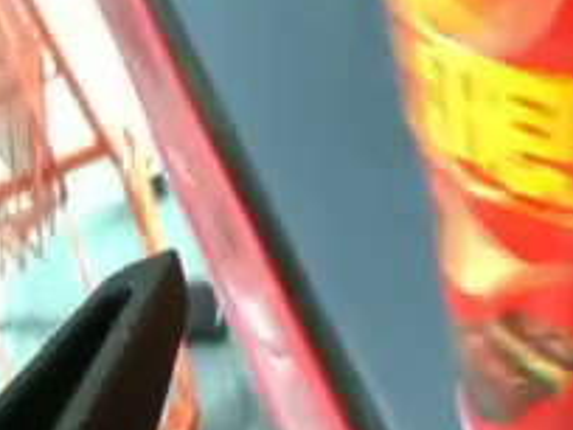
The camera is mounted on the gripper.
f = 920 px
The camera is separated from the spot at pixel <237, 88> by 38.8 centimetres.
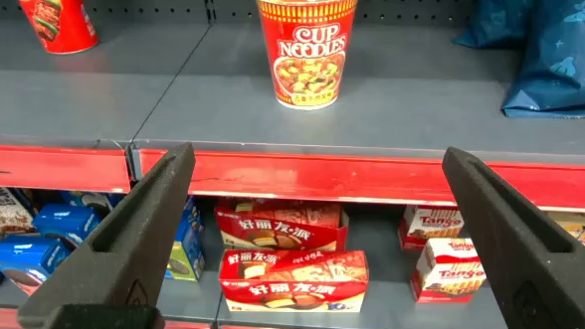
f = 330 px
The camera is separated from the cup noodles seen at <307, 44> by 27.5 centimetres.
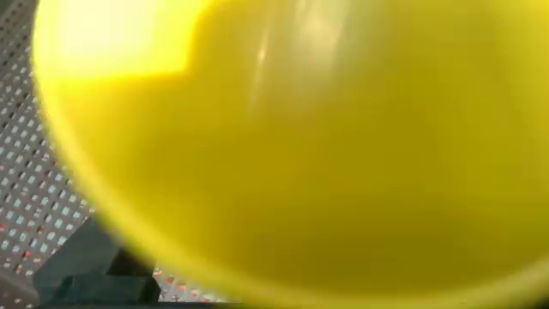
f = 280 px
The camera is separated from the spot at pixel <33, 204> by 25.6 centimetres.
